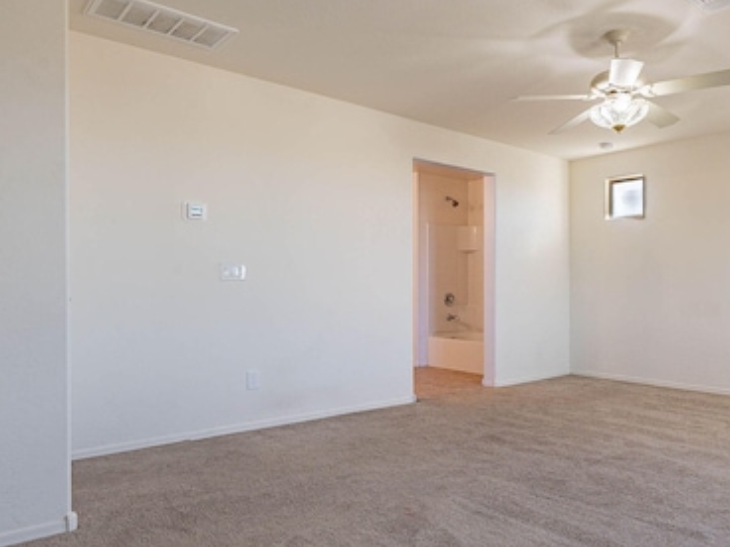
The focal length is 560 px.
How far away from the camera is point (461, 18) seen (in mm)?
3168

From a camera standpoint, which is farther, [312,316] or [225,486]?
[312,316]

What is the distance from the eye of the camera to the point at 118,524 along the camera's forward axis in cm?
267

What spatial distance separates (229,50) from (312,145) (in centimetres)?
96

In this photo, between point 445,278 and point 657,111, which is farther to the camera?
point 445,278

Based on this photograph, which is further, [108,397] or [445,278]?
[445,278]

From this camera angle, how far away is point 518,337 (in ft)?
19.7

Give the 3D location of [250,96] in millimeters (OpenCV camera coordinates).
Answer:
(-781, -1289, 4349)

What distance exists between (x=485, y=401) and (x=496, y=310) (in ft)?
3.81

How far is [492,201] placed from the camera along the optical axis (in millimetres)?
5849

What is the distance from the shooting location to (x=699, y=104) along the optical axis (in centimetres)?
421

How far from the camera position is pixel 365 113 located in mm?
4884

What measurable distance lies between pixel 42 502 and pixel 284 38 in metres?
2.75

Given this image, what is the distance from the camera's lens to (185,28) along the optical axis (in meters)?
3.62

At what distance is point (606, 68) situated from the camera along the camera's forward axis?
3.70 metres

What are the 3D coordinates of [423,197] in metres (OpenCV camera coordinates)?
(0.89, -1.09, 8.07)

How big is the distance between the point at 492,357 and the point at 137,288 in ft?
11.4

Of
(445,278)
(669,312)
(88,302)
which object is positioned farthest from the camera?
(445,278)

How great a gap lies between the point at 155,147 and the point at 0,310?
1736mm

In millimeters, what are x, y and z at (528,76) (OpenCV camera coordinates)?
(1199, -1427, 3937)

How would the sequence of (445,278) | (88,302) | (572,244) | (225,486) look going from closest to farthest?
(225,486)
(88,302)
(572,244)
(445,278)

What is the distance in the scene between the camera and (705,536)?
2.11 m

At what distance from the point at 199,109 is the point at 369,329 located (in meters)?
2.11
